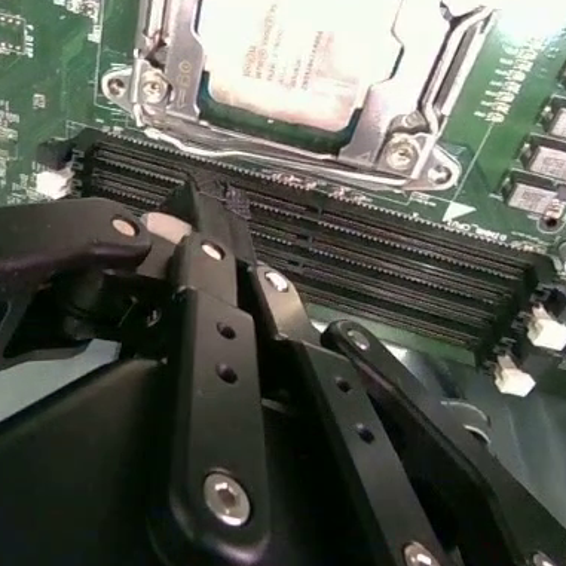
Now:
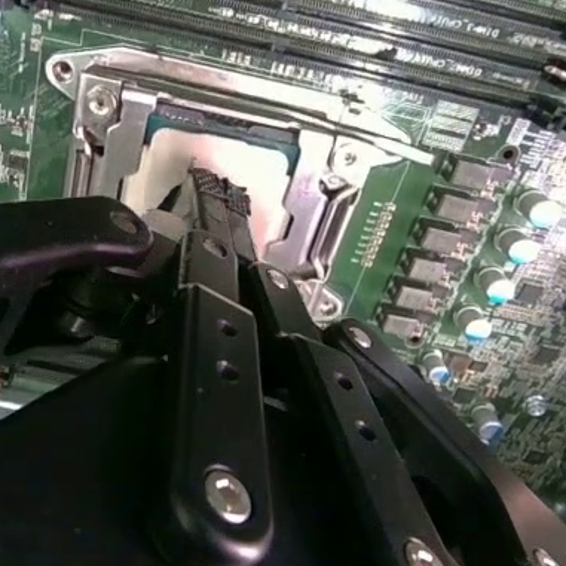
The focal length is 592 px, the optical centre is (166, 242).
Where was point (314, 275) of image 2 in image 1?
[425, 129]
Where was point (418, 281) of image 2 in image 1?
[563, 142]
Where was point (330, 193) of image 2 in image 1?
[454, 20]
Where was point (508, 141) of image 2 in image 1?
out of view
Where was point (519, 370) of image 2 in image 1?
out of view
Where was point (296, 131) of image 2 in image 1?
out of view
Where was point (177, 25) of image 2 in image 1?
out of view
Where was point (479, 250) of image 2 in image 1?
out of view
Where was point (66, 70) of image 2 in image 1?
out of view
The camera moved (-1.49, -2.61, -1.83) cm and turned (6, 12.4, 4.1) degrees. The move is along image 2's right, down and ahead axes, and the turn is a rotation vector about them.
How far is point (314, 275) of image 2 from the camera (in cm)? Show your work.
Same point in image 1: (425, 129)
Lens distortion: small
Without the rotation = (425, 129) rotated by (-6, -12.4, -4.1) degrees = (275, 185)
Disparity in y = 185 - 275 = -90 px
Pixels from centre = 185 - 242 = -57 px
Depth = (focal length · move down - pixels from centre · move ahead) / disparity = (592 · (-2.61) - (-57) · (-1.83)) / (-90) = (-1545.12 - 104.31) / (-90) = -1649.43 / (-90) = 18.3 cm
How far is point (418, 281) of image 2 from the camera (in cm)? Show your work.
Same point in image 1: (563, 142)
Lens distortion: too large to triangulate
Depth by eye ≈ 18.0 cm
